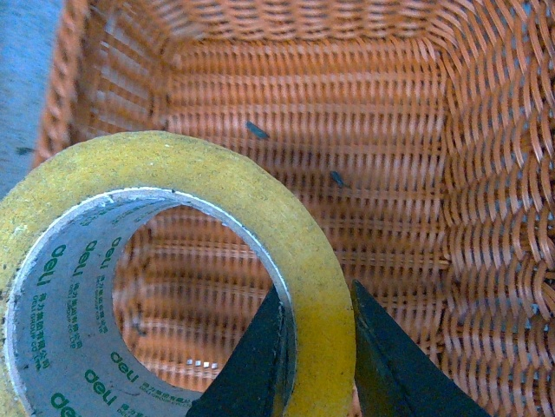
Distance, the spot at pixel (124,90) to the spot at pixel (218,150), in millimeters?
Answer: 140 mm
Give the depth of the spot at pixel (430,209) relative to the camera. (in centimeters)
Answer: 19.0 cm
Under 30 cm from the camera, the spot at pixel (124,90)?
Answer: yes
